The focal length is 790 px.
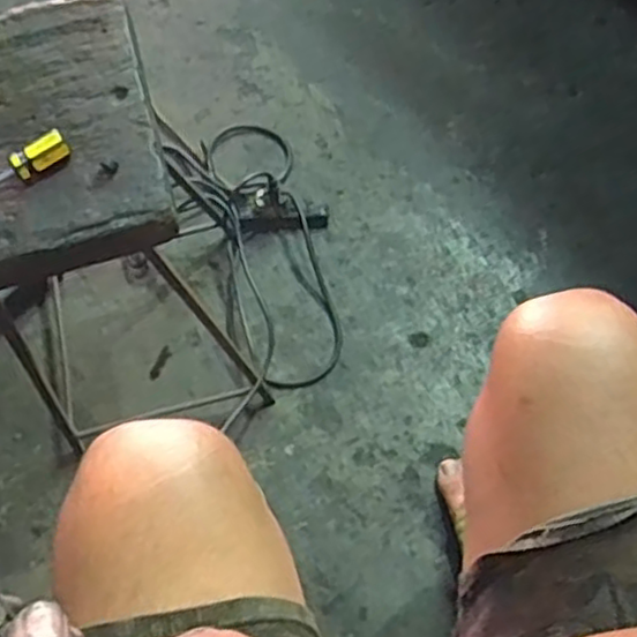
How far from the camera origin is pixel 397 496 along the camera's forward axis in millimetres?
1006

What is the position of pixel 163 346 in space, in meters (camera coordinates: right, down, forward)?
(-0.214, 0.039, 1.106)

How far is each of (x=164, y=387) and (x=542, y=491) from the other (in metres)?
0.689

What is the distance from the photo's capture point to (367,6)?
52.31 inches

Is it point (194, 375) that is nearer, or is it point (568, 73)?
point (194, 375)

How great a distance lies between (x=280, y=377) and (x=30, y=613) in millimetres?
759

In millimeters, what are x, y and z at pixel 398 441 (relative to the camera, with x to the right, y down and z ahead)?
(105, 160, 1033)

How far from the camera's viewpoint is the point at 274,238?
1143 millimetres

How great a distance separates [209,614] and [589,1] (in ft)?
4.044

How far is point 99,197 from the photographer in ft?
2.029

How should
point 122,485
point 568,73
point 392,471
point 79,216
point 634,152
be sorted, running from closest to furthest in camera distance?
point 122,485 → point 79,216 → point 392,471 → point 634,152 → point 568,73

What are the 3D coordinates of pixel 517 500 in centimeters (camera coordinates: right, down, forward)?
(12.6, 11.5, 50.2)

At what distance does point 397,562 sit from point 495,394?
518mm

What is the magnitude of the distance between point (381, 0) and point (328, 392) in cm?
70.2

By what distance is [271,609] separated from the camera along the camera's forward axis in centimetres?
46.5

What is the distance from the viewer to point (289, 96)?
1.256m

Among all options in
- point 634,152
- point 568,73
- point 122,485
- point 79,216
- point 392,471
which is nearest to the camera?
point 122,485

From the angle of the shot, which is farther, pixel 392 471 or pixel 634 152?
pixel 634 152

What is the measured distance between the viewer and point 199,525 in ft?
1.503

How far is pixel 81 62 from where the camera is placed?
66.3 centimetres

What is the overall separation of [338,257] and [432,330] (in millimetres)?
172

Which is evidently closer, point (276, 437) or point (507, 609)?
point (507, 609)

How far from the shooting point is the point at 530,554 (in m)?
0.480
